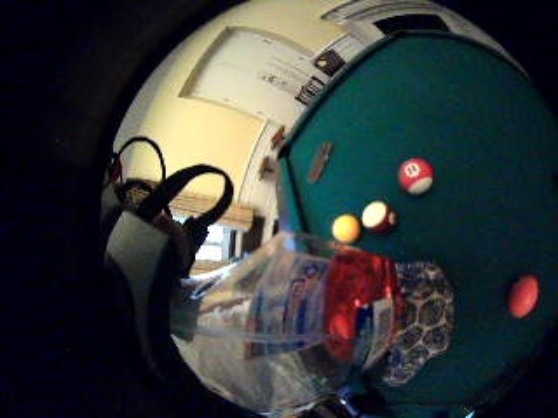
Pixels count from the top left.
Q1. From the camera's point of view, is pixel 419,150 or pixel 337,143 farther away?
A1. From the camera's viewpoint, the farther of pixel 337,143 and pixel 419,150 is pixel 337,143.

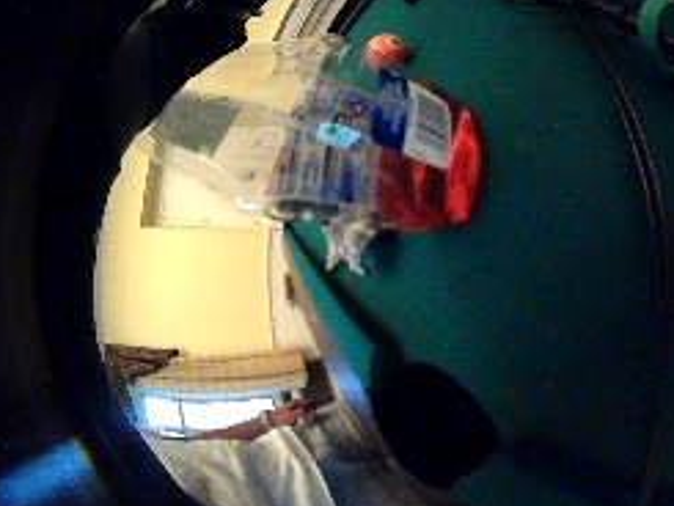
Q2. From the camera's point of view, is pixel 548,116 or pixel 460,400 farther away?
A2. From the camera's viewpoint, the farther of pixel 460,400 and pixel 548,116 is pixel 460,400.

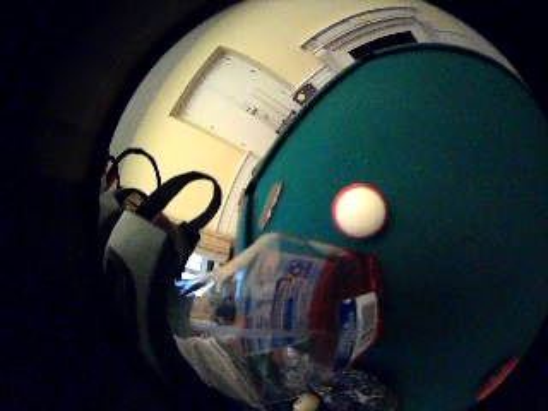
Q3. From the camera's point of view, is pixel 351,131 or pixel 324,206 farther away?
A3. From the camera's viewpoint, the farther of pixel 324,206 and pixel 351,131 is pixel 351,131.

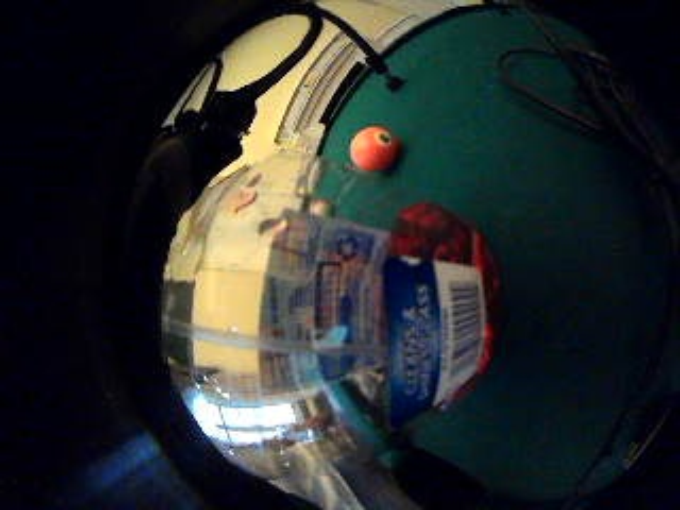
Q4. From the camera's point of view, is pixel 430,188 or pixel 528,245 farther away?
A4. From the camera's viewpoint, the farther of pixel 528,245 and pixel 430,188 is pixel 430,188.

